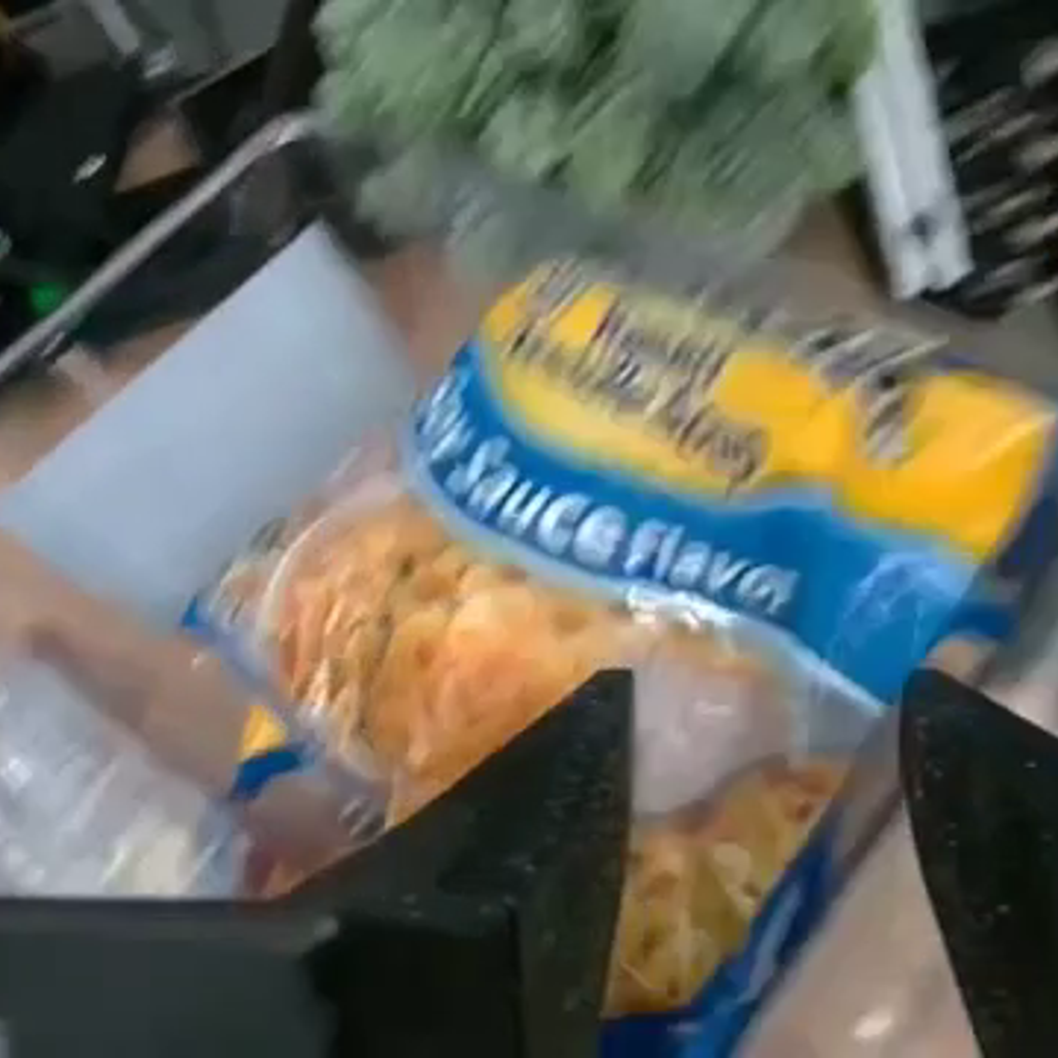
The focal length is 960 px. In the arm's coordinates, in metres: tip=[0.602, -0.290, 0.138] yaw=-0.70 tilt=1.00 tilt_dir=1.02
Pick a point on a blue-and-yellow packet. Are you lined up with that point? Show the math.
Blue-and-yellow packet: pixel (697, 559)
Going straight down, the gripper lands at: (782, 760)
Gap right in the picture ≈ -0.010 m
Gap up in the picture ≈ 0.029 m
Picture right, in the arm's axes = (cos(yaw), sin(yaw)) = (cos(-0.70), sin(-0.70)) = (0.765, -0.644)
Picture up, in the arm's axes = (-sin(yaw), cos(yaw)) = (0.644, 0.765)
Move = gap right * picture right + gap up * picture up = -0.010 * (0.765, -0.644) + 0.029 * (0.644, 0.765) = (0.011, 0.029) m
New position = tip + move = (0.602, -0.290) + (0.011, 0.029) = (0.613, -0.261) m
Length of the move = sqrt(0.011^2 + 0.029^2) = 0.031 m
Lined up (within 0.02 m)? 0.031 >= 0.02, so no
